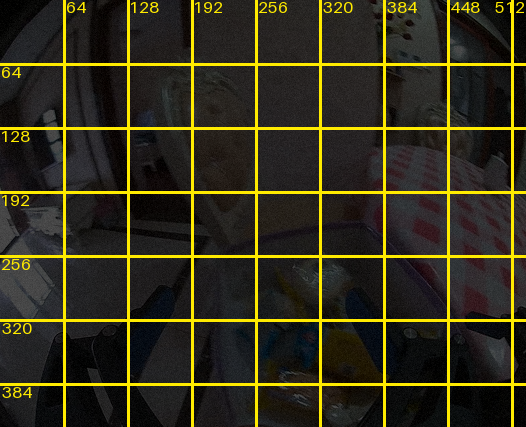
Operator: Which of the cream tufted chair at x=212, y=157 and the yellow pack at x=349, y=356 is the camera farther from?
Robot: cream tufted chair
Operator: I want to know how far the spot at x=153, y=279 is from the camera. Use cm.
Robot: 110.3
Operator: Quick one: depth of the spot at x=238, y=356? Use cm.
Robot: 23.0
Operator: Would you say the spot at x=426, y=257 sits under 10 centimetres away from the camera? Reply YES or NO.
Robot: NO.
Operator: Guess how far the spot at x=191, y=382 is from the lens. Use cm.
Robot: 61.7
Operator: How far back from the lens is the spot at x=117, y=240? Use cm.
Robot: 142.5
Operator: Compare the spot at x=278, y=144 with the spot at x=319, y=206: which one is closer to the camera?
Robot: spot at x=319, y=206
